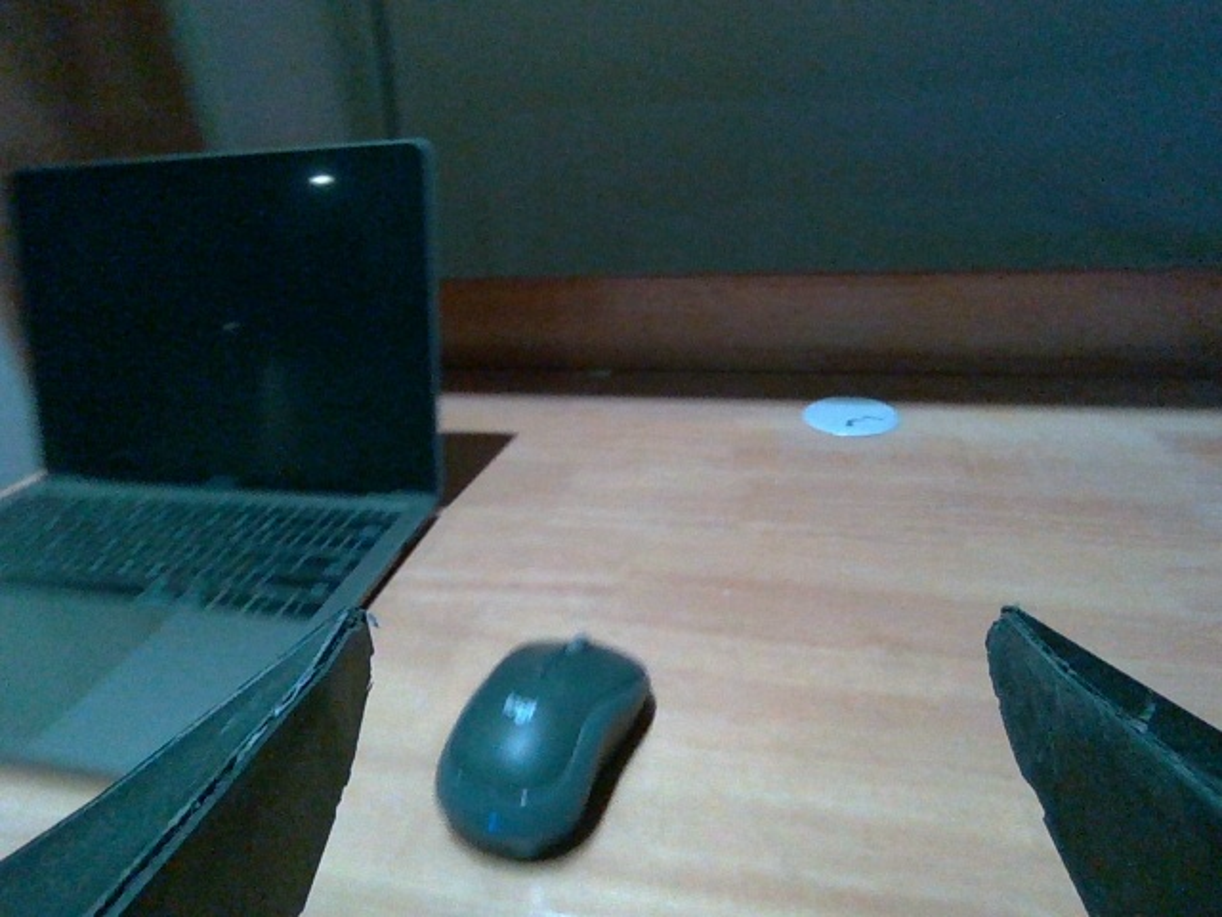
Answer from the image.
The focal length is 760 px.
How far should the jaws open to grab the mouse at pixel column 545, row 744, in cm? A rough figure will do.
5 cm or so.

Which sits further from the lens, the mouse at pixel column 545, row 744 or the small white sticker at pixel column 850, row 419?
The small white sticker sits farther back.

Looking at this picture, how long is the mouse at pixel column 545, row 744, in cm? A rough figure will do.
Somewhere around 8 cm.

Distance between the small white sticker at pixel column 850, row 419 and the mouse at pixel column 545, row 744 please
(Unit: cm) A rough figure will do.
The distance is about 38 cm.

